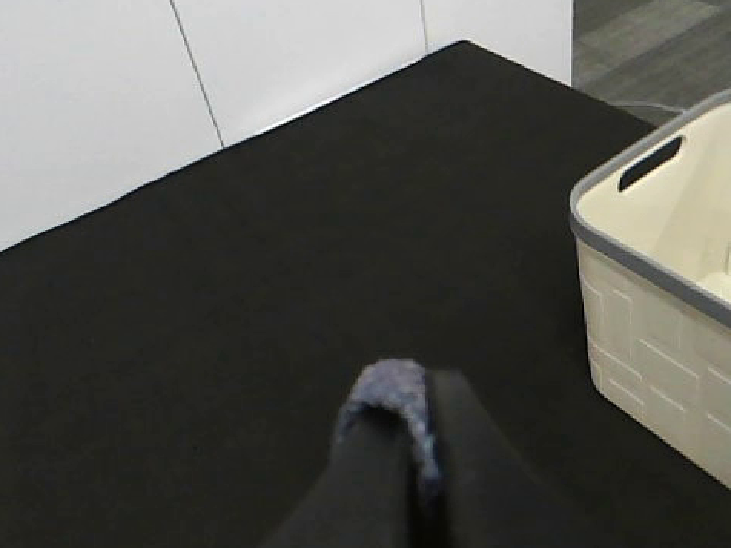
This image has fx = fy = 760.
What's the range from the camera to the spot at pixel (264, 68) (inches)? Number only. -> 43.0
Compute the depth of the spot at pixel (484, 444) in camera coordinates. Report lengths in inches. Number only. -> 3.7
distance from camera to the spot at pixel (366, 313) (inches)? Number only. -> 31.7
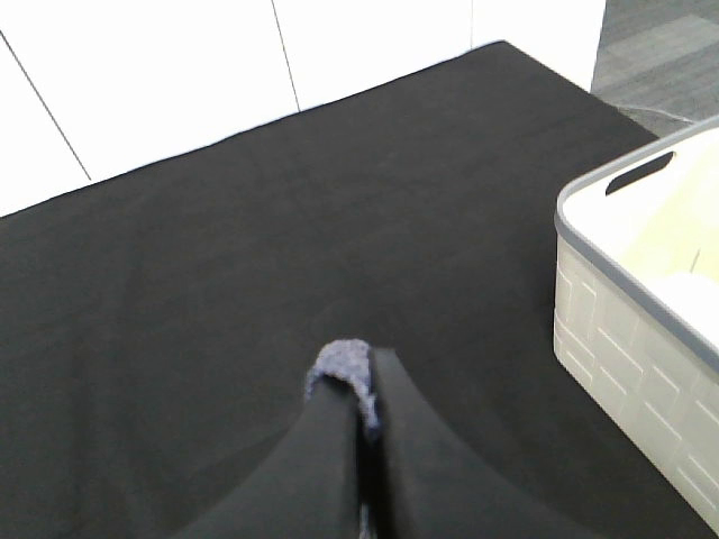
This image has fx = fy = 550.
What's the range from the camera to the spot at pixel (671, 188) (inches)? Number only. -> 22.3
Compute the depth of the spot at pixel (140, 355) in camera coordinates. Report lengths in inches. Number only. -> 27.3
distance from camera to the spot at pixel (556, 371) (inches)? Number only. -> 23.6
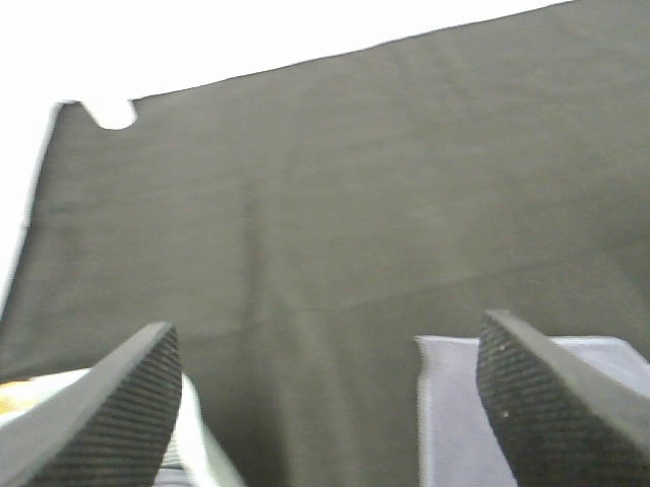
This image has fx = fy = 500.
What's the range from the camera to the spot at pixel (274, 174) (inches)? Number only. -> 30.7
Compute the depth of the spot at pixel (603, 273) in camera coordinates. Report lengths in inches. Number only. -> 22.5
distance from camera to the spot at pixel (545, 67) (inches)? Number only. -> 33.8
